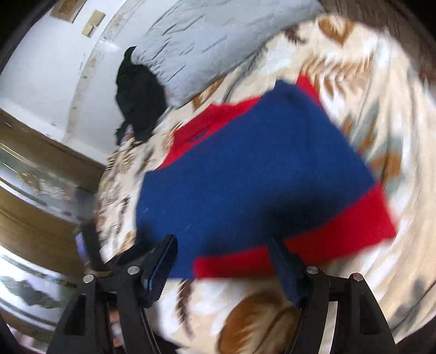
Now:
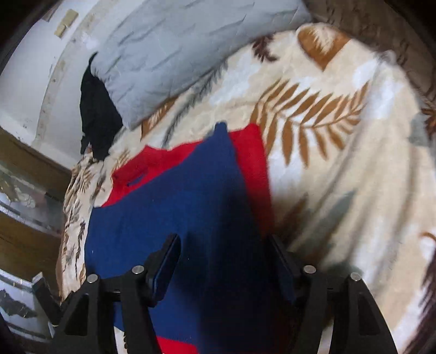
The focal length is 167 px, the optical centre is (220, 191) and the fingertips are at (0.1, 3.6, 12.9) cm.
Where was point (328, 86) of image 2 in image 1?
[347, 56]
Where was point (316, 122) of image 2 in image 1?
[345, 78]
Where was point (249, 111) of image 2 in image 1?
[296, 76]
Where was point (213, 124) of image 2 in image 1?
[269, 86]
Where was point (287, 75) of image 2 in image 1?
[317, 51]
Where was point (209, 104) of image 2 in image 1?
[260, 76]
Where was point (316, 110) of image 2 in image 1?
[343, 71]
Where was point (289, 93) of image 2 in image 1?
[322, 62]
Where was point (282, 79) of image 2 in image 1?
[314, 55]
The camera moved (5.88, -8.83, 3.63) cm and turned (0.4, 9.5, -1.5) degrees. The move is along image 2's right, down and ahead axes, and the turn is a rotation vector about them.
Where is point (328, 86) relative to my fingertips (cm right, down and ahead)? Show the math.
Match in image 1: (347, 56)
Lens distortion: too large to triangulate
Estimated depth ≈ 13.9 cm
Right of the camera ≈ 12.8 cm
Down from the camera ≈ -12.5 cm
Offset = (right, down, depth) - fingertips = (12.8, -12.5, 13.9) - (0.1, 3.6, 12.9) = (12.7, -16.1, 1.0) cm
Is that point where the fingertips would close? no
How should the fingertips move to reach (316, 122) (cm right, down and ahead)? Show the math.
Match in image 1: (345, 78)
Lens distortion: too large to triangulate
Estimated depth ≈ 14.0 cm
Right of the camera ≈ 9.8 cm
Down from the camera ≈ -7.1 cm
Offset = (right, down, depth) - fingertips = (9.8, -7.1, 14.0) - (0.1, 3.6, 12.9) = (9.7, -10.7, 1.1) cm
Is that point where the fingertips would close? no
